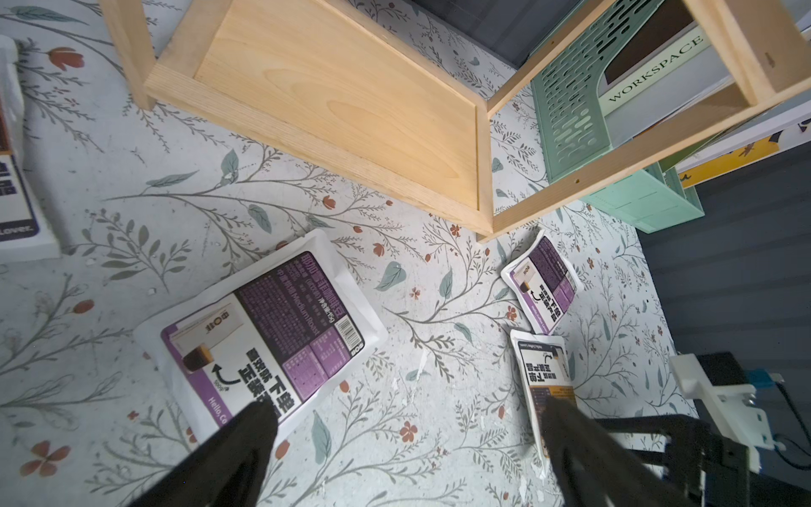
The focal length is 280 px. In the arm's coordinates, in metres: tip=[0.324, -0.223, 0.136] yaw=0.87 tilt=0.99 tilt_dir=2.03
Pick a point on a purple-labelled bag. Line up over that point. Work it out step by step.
Purple-labelled bag: pixel (267, 334)
Where the gripper would land: (316, 399)
Gap right in the picture ≈ -0.035 m
Gap up in the picture ≈ 0.036 m
Picture right, in the arm's axes = (cos(yaw), sin(yaw)) = (cos(0.87), sin(0.87)) = (0.645, 0.764)
Picture up, in the arm's axes = (-sin(yaw), cos(yaw)) = (-0.764, 0.645)
Move = gap right × picture right + gap up × picture up = -0.035 × (0.645, 0.764) + 0.036 × (-0.764, 0.645) = (-0.050, -0.004) m
New position = tip + move = (0.324, -0.223) + (-0.050, -0.004) = (0.274, -0.227) m
Distance to move = √((-0.050)² + (-0.004)²) = 0.050 m
Lined up to begin with (within 0.02 m)? 0.050 ≥ 0.02, so no
